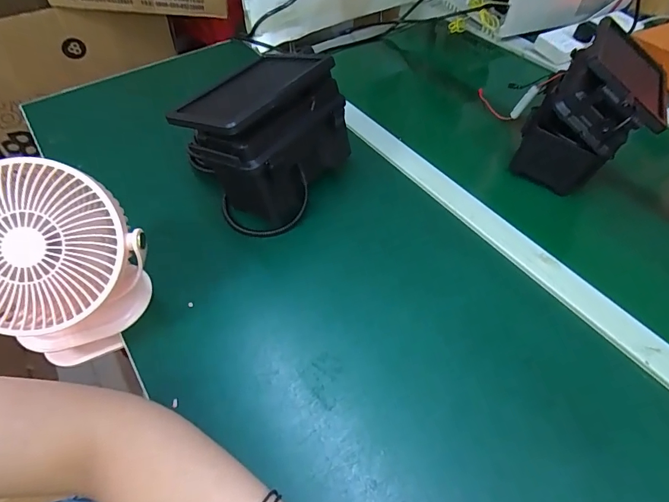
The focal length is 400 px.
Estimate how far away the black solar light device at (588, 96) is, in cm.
53.2
